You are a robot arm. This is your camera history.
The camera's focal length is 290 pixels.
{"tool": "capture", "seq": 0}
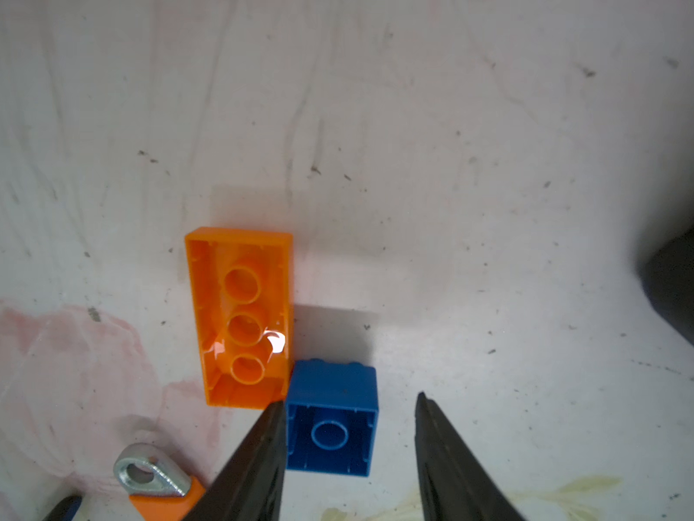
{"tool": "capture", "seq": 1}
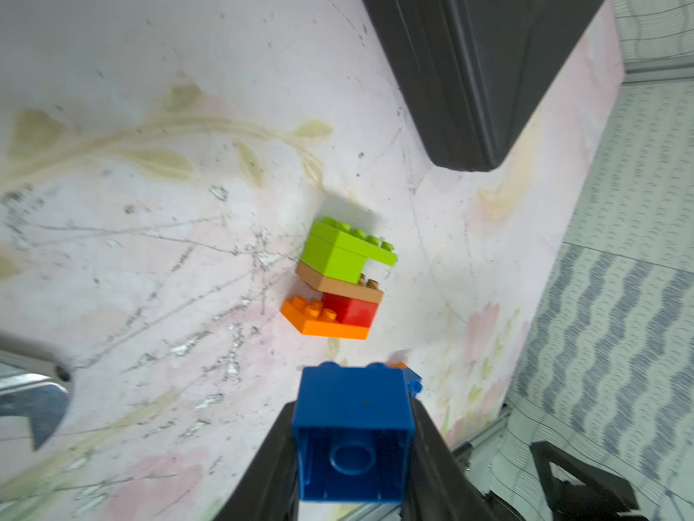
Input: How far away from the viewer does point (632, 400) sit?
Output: Roughly 22.1 inches
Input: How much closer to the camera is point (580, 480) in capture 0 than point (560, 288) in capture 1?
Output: 20.6 inches
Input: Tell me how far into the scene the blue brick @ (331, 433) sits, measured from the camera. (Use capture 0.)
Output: Roughly 4.2 inches
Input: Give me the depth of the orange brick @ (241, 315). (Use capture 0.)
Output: Roughly 3.8 inches
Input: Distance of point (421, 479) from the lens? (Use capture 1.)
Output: Roughly 2.8 inches
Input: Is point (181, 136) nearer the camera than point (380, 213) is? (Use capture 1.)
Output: Yes
